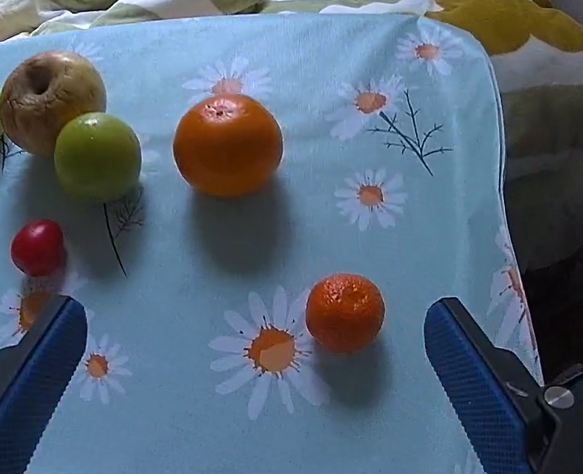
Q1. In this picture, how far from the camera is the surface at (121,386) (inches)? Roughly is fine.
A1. 8 inches

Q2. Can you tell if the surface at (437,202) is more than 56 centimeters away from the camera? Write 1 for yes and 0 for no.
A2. 0

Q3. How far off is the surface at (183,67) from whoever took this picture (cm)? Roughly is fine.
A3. 31 centimeters

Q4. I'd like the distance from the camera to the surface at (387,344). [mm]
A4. 211 millimeters

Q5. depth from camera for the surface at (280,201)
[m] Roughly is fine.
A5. 0.25 meters

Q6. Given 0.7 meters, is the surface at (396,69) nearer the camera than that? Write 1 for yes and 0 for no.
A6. 1

